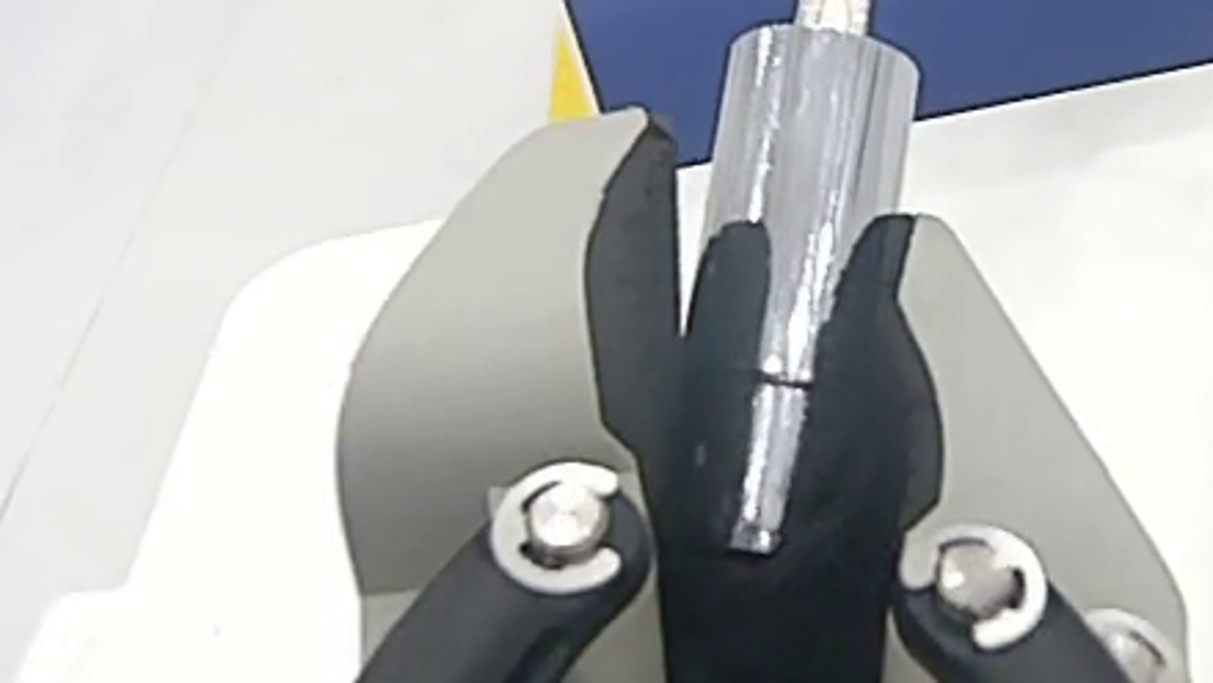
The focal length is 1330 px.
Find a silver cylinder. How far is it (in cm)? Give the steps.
Pixel: (809, 106)
Endpoints: (742, 549), (829, 31)
Size in the image = √((829 − 742)² + (549 − 31)²) = 525 px
Actual size ≈ 4.9 cm
Distance = focal length × actual size ÷ size in the image = 1330 × 4.9 ÷ 525 = 12.4 cm
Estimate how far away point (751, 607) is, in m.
0.108
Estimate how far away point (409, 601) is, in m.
0.093
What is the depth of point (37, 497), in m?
1.490
